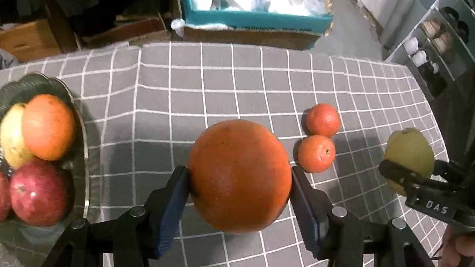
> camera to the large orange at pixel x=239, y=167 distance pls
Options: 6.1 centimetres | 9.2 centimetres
9.2 centimetres
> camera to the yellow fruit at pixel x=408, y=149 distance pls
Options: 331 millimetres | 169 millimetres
169 millimetres
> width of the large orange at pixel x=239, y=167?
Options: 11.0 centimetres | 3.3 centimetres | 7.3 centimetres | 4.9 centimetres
4.9 centimetres
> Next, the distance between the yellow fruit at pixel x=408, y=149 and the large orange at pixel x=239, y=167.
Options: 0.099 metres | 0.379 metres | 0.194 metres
0.194 metres
